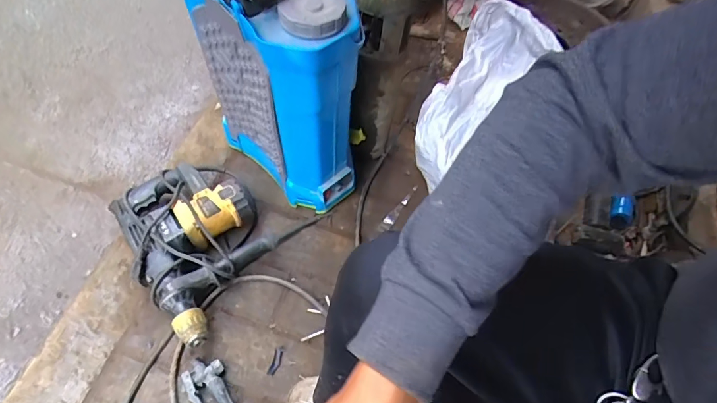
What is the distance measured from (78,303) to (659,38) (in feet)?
3.231

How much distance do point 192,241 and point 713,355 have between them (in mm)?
803

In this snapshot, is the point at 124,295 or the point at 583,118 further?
the point at 124,295

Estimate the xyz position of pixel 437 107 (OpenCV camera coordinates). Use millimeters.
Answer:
(170, -204, 924)

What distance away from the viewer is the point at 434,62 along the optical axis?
4.408 feet

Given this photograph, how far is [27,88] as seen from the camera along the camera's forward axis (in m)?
1.441

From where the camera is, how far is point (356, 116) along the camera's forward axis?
0.949 meters

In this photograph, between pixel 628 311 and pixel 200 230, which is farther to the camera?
pixel 200 230

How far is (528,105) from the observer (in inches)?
10.07

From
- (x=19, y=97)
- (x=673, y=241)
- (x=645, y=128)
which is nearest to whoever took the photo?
(x=645, y=128)

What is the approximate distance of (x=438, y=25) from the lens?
143.5 cm

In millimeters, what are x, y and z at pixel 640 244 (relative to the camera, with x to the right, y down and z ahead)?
(661, 101, 1004)

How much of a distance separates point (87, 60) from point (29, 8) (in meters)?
0.439

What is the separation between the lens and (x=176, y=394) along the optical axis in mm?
754

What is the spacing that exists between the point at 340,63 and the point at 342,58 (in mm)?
11

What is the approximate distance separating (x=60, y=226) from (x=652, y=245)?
1485 mm

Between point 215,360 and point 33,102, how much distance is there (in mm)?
1194

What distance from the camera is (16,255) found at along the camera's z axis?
1.066 m

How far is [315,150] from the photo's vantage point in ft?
2.731

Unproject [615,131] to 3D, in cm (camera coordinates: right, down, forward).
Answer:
(14.3, -3.9, 23.8)

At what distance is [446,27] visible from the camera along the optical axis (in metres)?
1.429

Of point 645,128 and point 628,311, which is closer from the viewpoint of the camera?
point 645,128

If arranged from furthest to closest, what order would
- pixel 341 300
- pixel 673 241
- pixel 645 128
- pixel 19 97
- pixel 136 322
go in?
pixel 19 97
pixel 673 241
pixel 136 322
pixel 341 300
pixel 645 128
